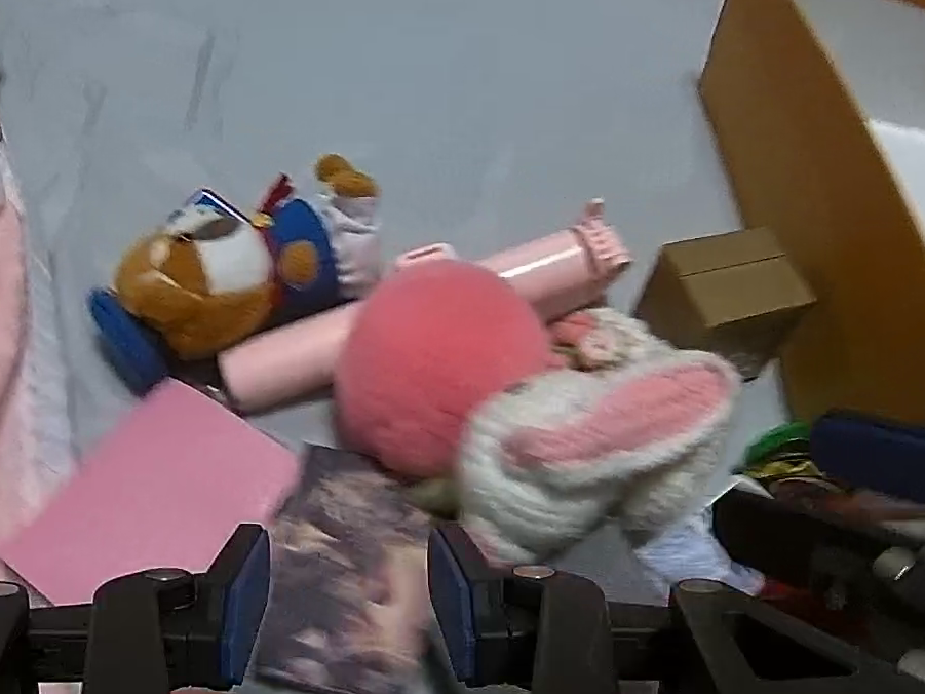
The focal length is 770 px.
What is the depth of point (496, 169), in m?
0.396
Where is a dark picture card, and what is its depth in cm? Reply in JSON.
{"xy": [350, 586], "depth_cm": 25.8}
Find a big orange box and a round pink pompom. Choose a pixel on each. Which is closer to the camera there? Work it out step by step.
Big orange box: pixel (792, 208), depth ≈ 31.1 cm
Round pink pompom: pixel (438, 355), depth ≈ 24.8 cm
Compare the depths: 24.8 < 31.1
Closer to the camera: round pink pompom
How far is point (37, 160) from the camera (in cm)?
40.3
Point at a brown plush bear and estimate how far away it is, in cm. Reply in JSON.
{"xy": [210, 283], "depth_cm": 28.5}
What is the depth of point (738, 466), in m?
0.299
